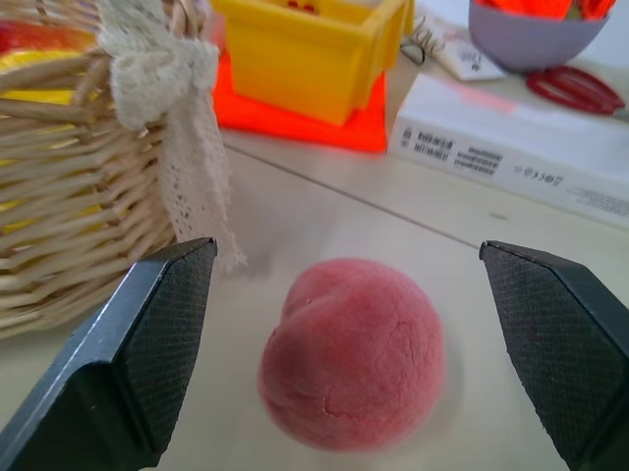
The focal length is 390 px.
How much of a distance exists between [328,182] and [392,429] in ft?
0.60

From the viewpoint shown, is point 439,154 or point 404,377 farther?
point 439,154

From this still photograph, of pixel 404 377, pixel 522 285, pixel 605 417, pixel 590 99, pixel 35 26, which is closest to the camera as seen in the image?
pixel 605 417

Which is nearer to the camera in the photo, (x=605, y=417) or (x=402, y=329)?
(x=605, y=417)

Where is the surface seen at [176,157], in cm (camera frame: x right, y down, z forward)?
(-5.5, -3.2, 15.9)

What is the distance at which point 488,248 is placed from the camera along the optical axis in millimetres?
98

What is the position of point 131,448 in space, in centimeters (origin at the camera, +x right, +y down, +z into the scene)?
(-2.9, 3.5, 6.2)

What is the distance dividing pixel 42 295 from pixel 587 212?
1.054 feet

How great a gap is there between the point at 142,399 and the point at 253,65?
0.875 feet

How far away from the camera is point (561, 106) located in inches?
14.92

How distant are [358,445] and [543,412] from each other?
6.3 cm

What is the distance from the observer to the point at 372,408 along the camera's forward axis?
0.386 feet

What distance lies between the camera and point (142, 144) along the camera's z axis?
14.7cm

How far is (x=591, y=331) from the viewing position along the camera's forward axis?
0.06 metres

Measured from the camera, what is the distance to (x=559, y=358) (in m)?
0.07

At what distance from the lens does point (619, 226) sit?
27.1 cm

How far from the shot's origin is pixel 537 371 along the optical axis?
0.08 metres

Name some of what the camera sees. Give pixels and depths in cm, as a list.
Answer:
- pink peach (353, 352): 12.0 cm
